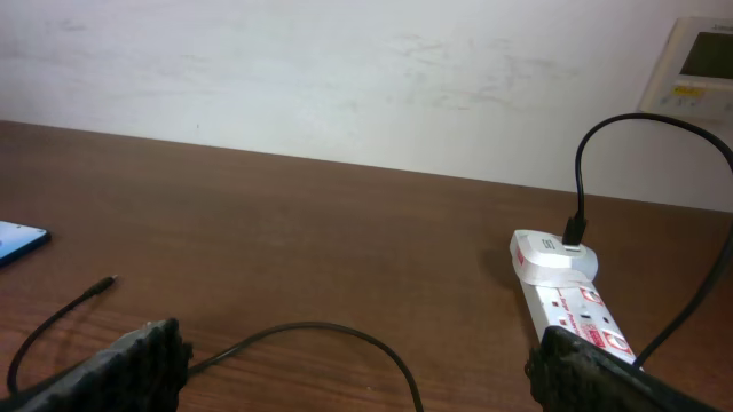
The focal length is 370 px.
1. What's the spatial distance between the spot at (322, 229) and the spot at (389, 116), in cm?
23.4
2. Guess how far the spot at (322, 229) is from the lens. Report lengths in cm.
45.3
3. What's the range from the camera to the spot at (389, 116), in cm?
58.6
